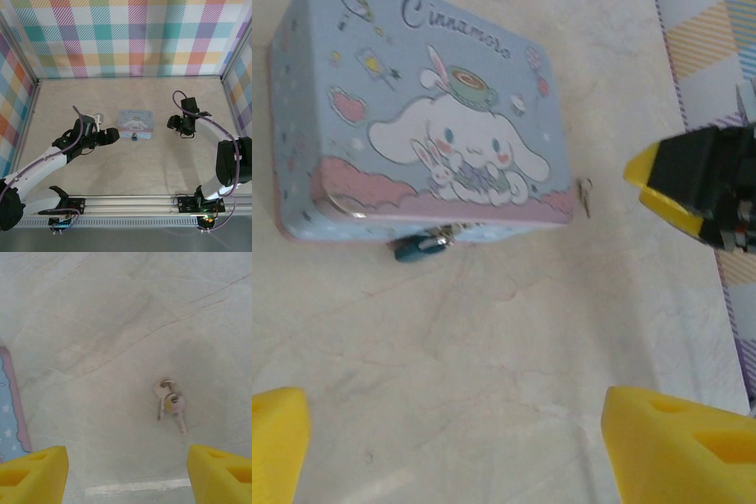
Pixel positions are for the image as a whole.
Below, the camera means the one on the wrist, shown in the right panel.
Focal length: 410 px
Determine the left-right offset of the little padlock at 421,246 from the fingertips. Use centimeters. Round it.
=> left: 2
